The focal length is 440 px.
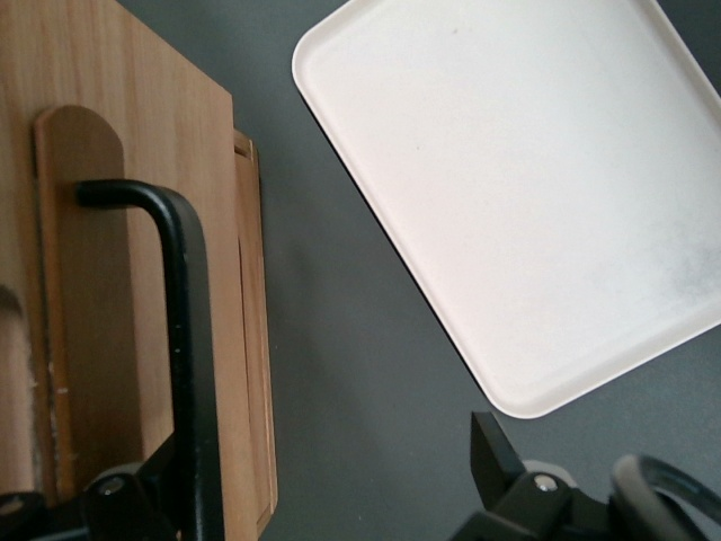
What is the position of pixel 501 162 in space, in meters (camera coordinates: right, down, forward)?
(0.112, -0.089, 0.359)

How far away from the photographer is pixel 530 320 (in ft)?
1.189

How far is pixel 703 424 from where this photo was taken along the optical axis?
34.7 centimetres

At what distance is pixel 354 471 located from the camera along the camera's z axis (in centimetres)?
39.6

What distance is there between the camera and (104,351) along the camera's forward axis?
13.2 centimetres

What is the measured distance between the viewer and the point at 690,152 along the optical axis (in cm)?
33.6

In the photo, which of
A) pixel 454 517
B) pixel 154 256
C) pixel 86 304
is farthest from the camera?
pixel 454 517

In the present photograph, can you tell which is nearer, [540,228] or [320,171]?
[540,228]

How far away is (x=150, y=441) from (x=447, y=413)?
28.0 cm

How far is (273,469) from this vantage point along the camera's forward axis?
397 millimetres

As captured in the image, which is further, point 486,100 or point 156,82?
point 486,100

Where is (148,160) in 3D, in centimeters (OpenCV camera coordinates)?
(-8.4, -4.2, 16.7)

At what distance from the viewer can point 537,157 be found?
1.163 feet

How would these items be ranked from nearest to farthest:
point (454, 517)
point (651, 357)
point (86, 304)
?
point (86, 304), point (651, 357), point (454, 517)

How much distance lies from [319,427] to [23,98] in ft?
1.129

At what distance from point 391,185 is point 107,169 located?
10.17 inches

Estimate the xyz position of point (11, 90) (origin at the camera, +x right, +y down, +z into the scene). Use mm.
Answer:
(-94, -48, 114)

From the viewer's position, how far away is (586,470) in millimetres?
364

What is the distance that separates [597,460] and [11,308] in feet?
1.342

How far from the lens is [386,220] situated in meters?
0.374

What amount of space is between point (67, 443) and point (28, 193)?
0.223 ft

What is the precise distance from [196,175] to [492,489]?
0.576 ft

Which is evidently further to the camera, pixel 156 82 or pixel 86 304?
pixel 156 82
